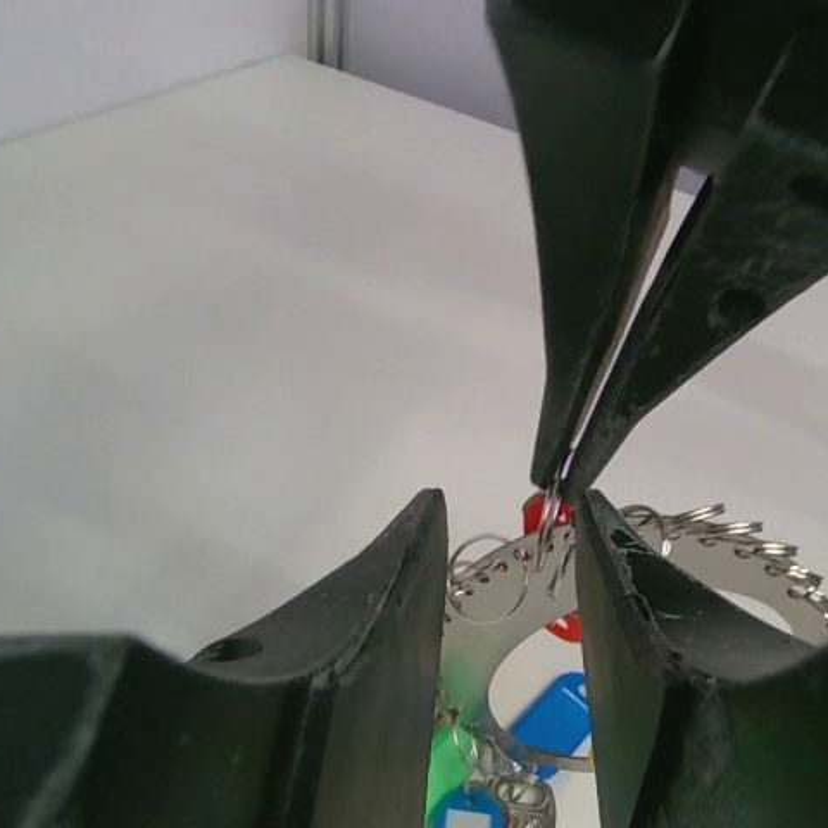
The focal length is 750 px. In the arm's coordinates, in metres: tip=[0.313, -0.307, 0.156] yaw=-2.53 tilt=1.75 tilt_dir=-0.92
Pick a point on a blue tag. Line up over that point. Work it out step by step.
Blue tag: at (552, 728)
Going straight down, the gripper lands at: (509, 506)
Offset right in the picture ≈ 0.039 m
Offset up in the picture ≈ 0.033 m (measured in the arm's xy plane; from this camera angle, the point appears below the landing spot)
Picture right, in the arm's axes = (cos(yaw), sin(yaw)) = (cos(-2.53), sin(-2.53)) = (-0.819, -0.574)
Picture up, in the arm's axes = (-sin(yaw), cos(yaw)) = (0.574, -0.819)
Move = offset right × picture right + offset up × picture up = 0.039 × (-0.819, -0.574) + 0.033 × (0.574, -0.819) = (-0.013, -0.049) m
New position = tip + move = (0.313, -0.307) + (-0.013, -0.049) = (0.300, -0.356) m
Length of the move = √((-0.013)² + (-0.049)²) = 0.051 m
Lined up to begin with (within 0.02 m)? 0.051 ≥ 0.02, so no
